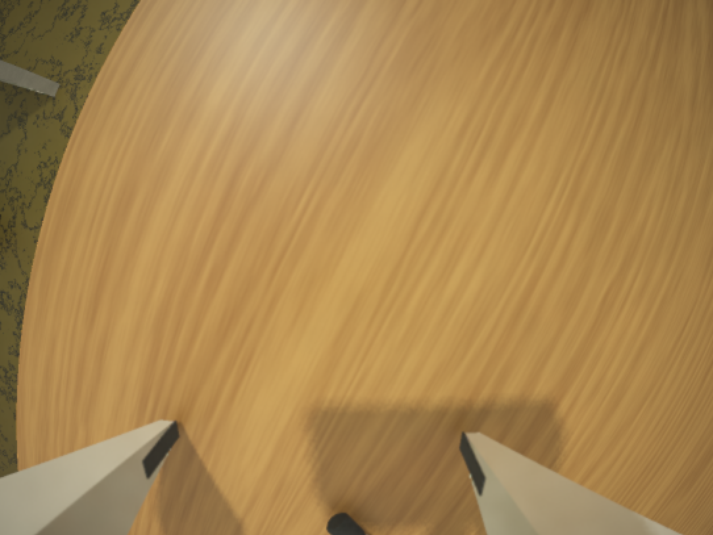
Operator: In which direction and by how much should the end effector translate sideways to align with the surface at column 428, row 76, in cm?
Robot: Right by 3.0 centimeters.
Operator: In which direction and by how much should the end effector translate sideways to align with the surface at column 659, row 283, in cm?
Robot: Right by 11.1 centimeters.
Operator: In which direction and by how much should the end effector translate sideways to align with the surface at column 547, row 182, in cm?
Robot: Right by 6.4 centimeters.
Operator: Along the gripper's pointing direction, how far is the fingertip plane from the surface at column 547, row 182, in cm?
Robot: 0.5 centimeters.
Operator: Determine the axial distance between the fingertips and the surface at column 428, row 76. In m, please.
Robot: 0.005 meters.
